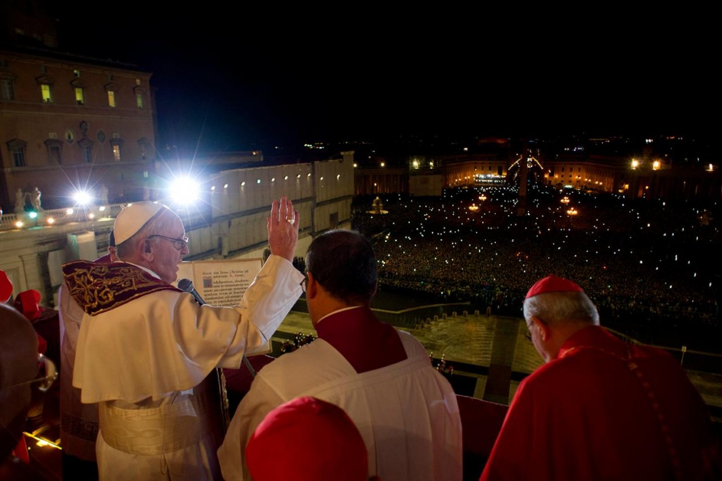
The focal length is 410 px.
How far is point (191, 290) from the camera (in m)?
3.219
